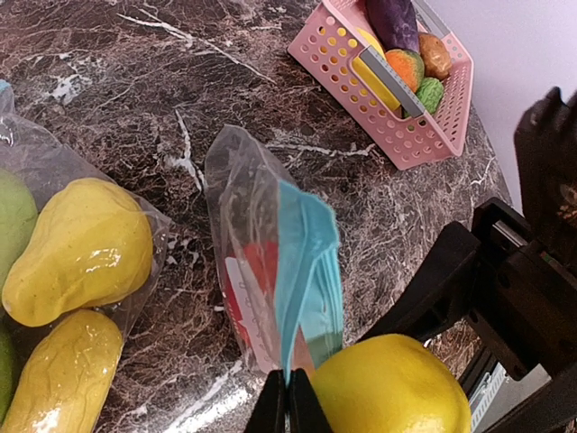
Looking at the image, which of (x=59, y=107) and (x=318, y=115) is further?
(x=318, y=115)

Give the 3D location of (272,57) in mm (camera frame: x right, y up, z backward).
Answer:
(-8, 166, -291)

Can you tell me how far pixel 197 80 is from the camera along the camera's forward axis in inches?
9.57

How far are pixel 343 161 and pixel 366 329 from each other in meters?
0.17

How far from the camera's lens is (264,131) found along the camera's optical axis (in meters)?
0.27

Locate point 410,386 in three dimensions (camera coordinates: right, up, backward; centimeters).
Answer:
(4.3, -5.6, -8.6)

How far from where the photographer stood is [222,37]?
10.49 inches

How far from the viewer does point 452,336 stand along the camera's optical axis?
340mm

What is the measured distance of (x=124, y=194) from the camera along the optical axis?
146 millimetres

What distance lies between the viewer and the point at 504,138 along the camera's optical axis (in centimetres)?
56.4

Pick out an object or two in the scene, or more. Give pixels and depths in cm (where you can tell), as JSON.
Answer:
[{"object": "pear", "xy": [81, 248], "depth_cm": 12.2}, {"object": "blue zipper", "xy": [306, 271]}]

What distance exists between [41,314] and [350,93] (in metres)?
0.31

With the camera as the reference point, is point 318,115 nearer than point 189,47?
No

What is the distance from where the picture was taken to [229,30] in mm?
272

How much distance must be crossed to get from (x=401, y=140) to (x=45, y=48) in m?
0.35

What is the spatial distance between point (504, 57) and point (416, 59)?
405 mm

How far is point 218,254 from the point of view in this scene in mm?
221

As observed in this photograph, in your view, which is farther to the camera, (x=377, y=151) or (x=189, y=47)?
(x=377, y=151)
